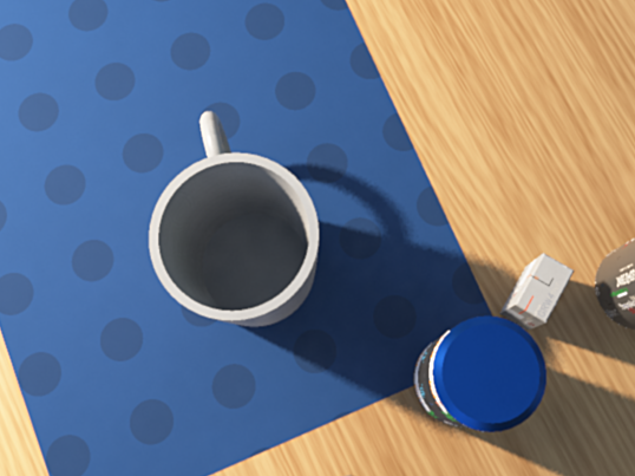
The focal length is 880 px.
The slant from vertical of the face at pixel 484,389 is 90°.
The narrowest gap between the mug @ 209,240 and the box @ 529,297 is 114 mm.
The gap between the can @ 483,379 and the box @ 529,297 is 22 mm.
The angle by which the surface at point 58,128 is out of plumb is 90°.
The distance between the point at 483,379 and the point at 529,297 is 101 mm.
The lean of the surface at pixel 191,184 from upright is 3°.
